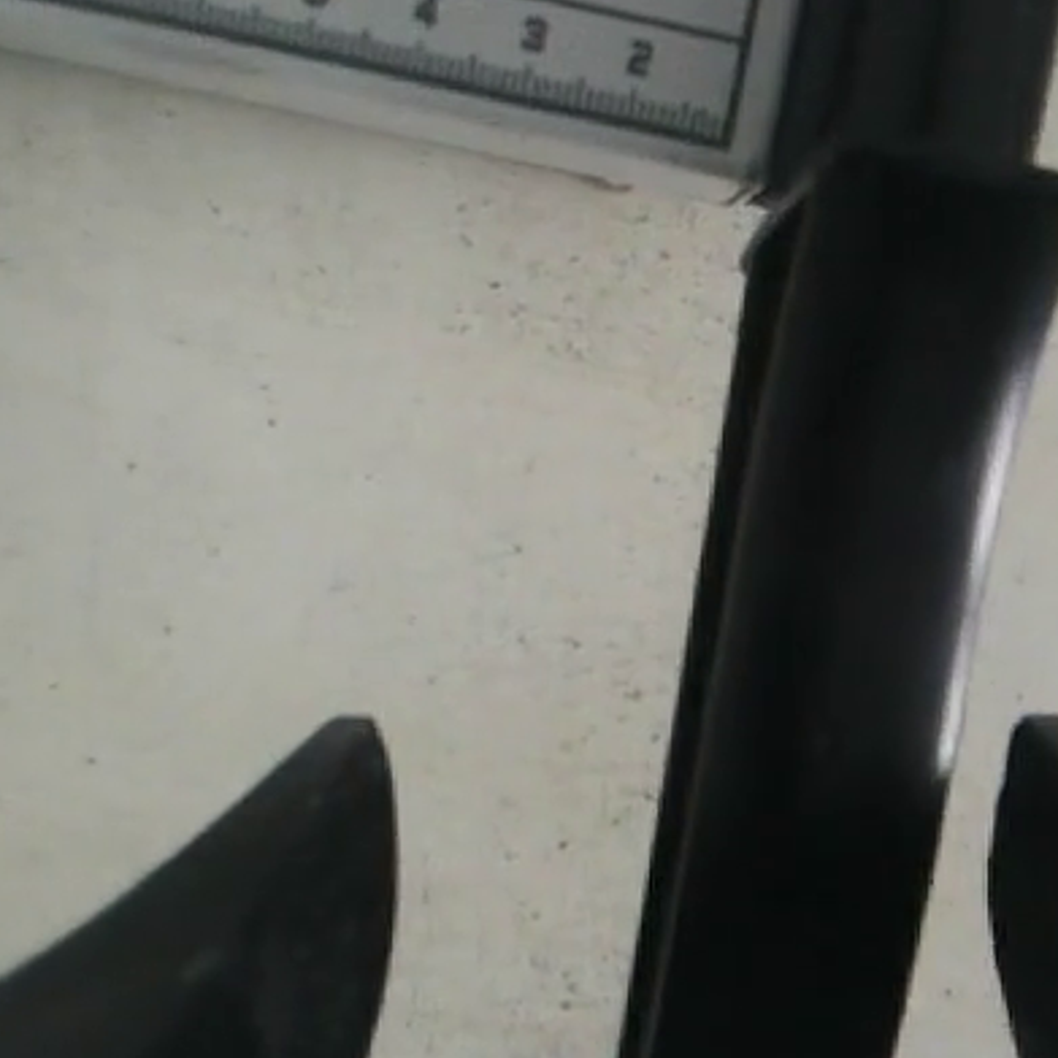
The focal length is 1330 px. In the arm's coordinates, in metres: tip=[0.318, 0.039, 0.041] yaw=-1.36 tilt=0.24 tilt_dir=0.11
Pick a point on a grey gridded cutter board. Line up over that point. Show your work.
Grey gridded cutter board: pixel (561, 12)
Spot straight below the gripper: (699, 809)
Error right in the image ≈ -0.013 m
Error up in the image ≈ 0.071 m
Image right, in the arm's axes = (cos(yaw), sin(yaw)) = (cos(-1.36), sin(-1.36)) = (0.209, -0.978)
Image up, in the arm's axes = (-sin(yaw), cos(yaw)) = (0.978, 0.209)
Move = error right × image right + error up × image up = -0.013 × (0.209, -0.978) + 0.071 × (0.978, 0.209) = (0.067, 0.028) m
Goal = tip + move = (0.318, 0.039) + (0.067, 0.028) = (0.385, 0.067) m
Distance to move = √(0.067² + 0.028²) = 0.073 m
Lined up to begin with (within 0.02 m)? 0.073 ≥ 0.02, so no
